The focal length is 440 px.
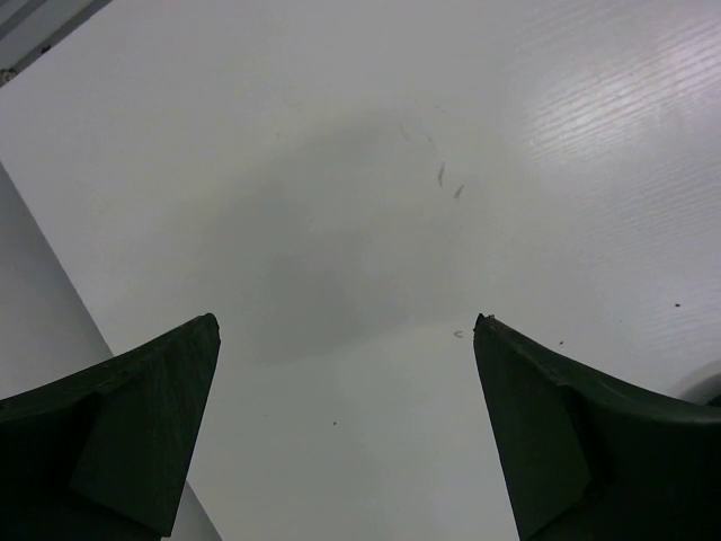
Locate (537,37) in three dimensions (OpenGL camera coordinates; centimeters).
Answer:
(10.4, 14.0, -26.3)

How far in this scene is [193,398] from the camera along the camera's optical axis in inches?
5.00

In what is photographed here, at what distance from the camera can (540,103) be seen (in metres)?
0.27

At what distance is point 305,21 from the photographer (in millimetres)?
294

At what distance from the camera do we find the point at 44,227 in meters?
0.40

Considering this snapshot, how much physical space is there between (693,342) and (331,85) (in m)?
0.30

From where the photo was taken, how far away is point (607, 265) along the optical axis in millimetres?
291

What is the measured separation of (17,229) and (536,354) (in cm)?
53.1

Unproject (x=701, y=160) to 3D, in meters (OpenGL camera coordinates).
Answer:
(0.201, 0.066, -0.261)

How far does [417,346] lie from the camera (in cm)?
34.2

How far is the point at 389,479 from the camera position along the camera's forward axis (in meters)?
0.39

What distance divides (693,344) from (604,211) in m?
0.11

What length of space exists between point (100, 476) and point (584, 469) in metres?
0.09

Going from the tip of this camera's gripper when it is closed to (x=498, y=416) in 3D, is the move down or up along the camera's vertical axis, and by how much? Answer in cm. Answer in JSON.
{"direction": "down", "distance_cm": 2.2}

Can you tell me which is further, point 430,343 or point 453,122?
point 430,343

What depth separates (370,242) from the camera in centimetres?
32.7

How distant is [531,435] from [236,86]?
307mm

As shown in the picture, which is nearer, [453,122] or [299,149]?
[453,122]

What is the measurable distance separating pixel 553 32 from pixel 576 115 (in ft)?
0.17

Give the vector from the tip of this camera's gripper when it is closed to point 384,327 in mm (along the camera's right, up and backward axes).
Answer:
(22, -25, -194)

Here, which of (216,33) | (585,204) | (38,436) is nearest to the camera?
(38,436)

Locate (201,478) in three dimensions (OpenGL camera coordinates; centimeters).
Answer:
(-16.4, -20.8, -43.9)

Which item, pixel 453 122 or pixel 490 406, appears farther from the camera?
pixel 453 122

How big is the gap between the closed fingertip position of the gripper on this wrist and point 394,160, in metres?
0.18

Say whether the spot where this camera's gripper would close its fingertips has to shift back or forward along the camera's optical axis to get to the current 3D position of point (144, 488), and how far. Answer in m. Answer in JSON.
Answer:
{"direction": "back", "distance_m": 0.050}

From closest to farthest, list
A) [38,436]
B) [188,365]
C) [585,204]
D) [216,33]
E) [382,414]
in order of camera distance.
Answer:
1. [38,436]
2. [188,365]
3. [585,204]
4. [216,33]
5. [382,414]

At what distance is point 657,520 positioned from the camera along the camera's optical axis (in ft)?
0.20
